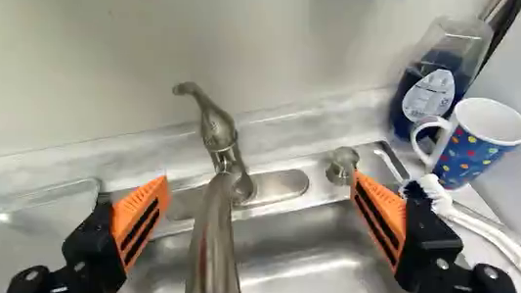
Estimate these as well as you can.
**Please say whether the blue dotted mug is too wide for gripper fingers that open to 5 cm.**
Yes

**In the image, is the bottle down or up with respect to the blue dotted mug?**
up

